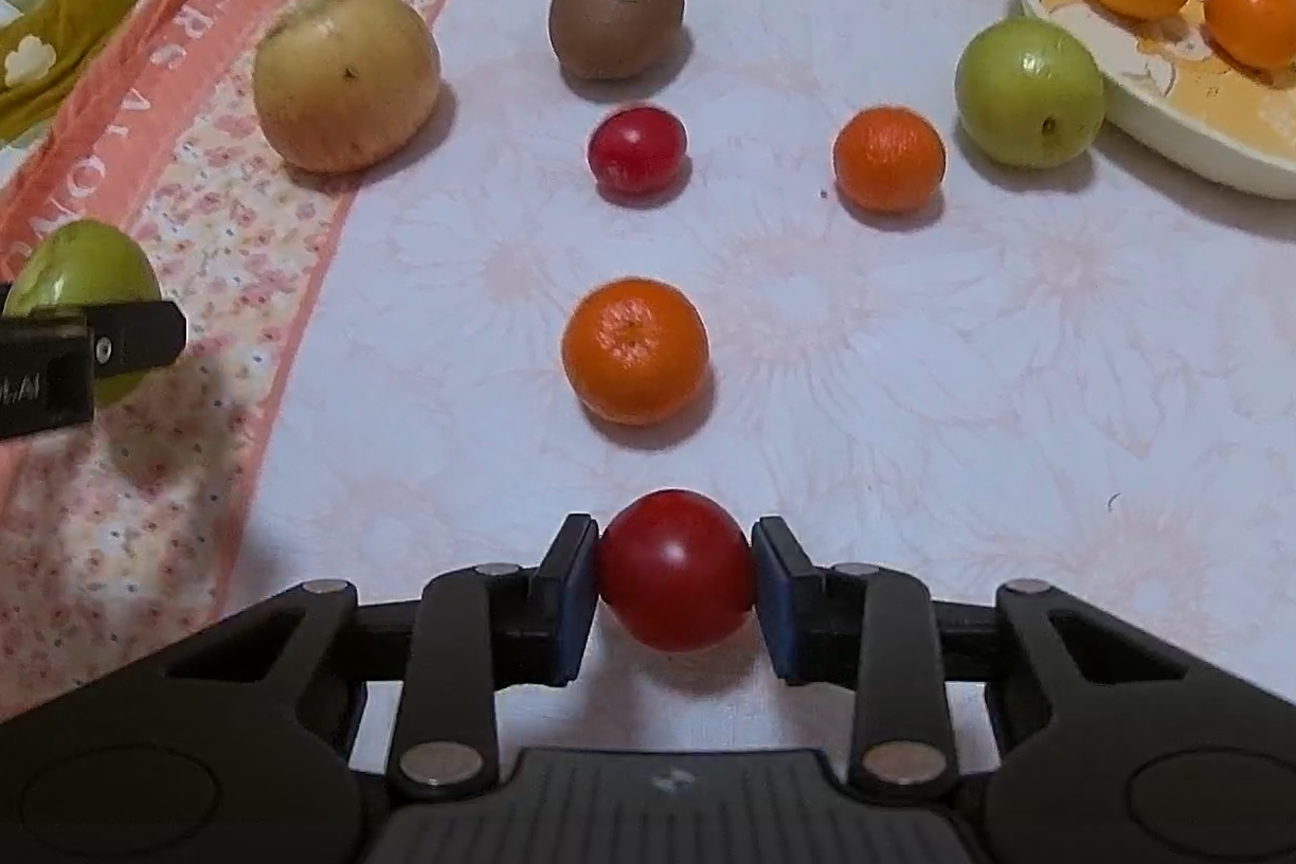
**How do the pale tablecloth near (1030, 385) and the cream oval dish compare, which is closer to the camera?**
the pale tablecloth

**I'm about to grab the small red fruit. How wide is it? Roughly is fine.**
about 27 millimeters

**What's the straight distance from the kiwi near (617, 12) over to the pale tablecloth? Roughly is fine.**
about 190 millimeters

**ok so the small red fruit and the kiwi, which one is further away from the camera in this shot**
the kiwi

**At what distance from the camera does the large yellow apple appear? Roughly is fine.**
about 241 millimeters

